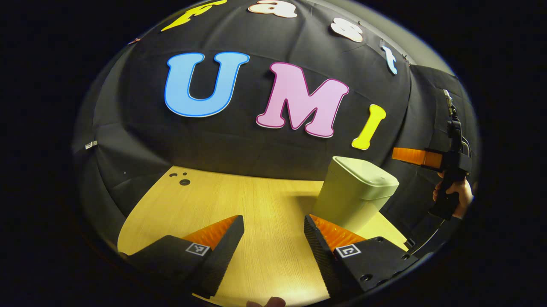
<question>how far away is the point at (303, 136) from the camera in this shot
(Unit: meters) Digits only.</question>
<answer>0.569</answer>
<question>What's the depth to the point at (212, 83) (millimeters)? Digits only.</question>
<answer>373</answer>
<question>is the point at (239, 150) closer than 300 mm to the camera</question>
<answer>No</answer>
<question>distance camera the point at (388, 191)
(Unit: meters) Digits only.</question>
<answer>0.279</answer>
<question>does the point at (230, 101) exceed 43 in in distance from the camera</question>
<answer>No</answer>
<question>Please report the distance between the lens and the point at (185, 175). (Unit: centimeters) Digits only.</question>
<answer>56.6</answer>
